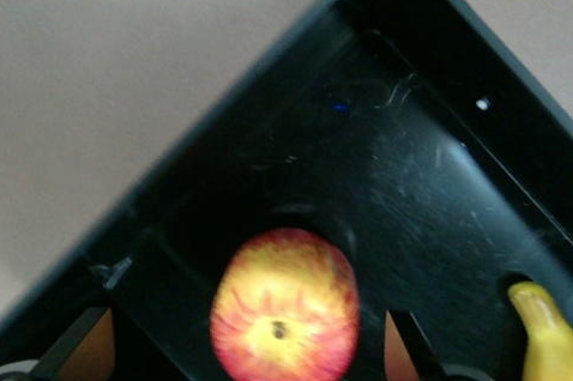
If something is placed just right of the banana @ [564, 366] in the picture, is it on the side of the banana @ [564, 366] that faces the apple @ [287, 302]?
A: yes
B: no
B: no
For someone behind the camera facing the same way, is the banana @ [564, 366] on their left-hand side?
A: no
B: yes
A: no
